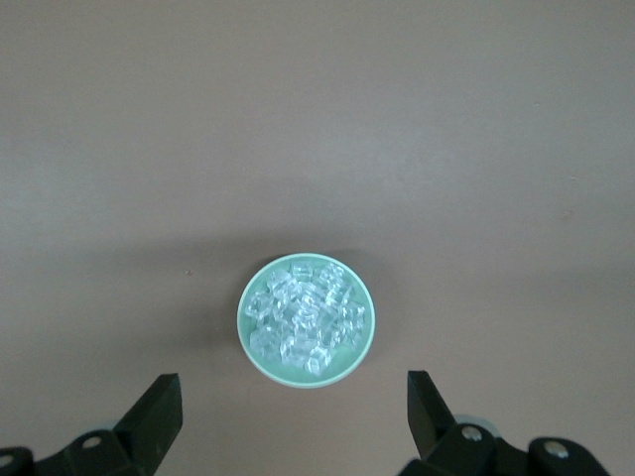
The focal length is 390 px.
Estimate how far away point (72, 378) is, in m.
0.43
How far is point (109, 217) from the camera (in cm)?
41.3
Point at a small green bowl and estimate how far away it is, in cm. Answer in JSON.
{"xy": [347, 357], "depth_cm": 38.6}
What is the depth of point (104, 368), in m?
0.43
